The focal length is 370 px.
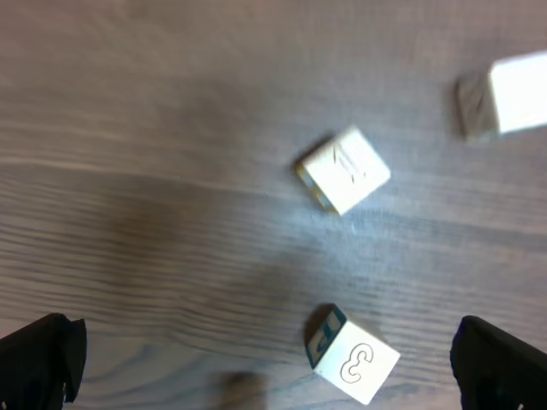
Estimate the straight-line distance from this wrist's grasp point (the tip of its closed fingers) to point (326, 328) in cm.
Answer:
10.6

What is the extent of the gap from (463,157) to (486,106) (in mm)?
32

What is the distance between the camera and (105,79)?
20.0cm

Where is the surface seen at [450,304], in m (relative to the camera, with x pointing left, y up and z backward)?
(-0.097, -0.055, -0.208)

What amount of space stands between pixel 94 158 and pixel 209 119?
6.7cm

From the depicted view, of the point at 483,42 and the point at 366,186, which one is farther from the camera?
the point at 483,42

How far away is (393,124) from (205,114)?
0.104 m

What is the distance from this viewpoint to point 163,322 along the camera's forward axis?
0.199 meters

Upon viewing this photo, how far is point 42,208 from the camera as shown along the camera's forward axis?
0.646 feet

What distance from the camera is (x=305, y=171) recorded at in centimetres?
17.9

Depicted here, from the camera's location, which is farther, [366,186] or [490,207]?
[490,207]

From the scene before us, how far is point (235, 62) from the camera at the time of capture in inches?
8.02

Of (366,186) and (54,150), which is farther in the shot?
(54,150)

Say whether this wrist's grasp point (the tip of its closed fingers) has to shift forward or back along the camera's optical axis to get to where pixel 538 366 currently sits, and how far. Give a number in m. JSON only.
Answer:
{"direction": "back", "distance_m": 0.028}

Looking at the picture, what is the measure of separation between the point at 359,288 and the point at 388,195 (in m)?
0.054

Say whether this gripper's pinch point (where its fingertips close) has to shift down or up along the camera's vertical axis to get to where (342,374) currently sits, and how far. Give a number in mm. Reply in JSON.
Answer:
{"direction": "down", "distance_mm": 45}

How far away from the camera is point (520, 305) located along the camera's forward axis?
8.27 inches

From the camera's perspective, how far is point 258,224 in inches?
7.99

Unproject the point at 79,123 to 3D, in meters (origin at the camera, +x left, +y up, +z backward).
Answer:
(0.108, 0.045, -0.199)

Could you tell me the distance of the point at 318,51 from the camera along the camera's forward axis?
0.676 feet

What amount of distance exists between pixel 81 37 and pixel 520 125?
0.231 metres

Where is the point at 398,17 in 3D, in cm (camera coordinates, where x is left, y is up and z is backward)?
(-6.9, 10.4, -20.9)

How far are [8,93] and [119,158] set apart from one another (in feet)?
0.237

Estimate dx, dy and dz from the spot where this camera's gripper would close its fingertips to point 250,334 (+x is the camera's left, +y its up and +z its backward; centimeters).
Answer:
(0.7, -3.7, -10.7)

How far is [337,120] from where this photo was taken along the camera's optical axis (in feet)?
0.676
